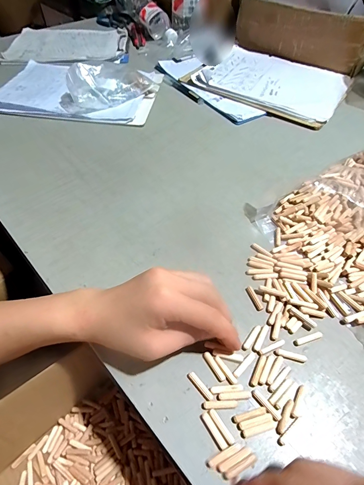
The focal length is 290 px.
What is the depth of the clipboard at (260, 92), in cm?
66.0
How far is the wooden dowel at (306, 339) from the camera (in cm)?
30.1
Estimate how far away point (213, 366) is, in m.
0.279
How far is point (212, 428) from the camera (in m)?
0.246
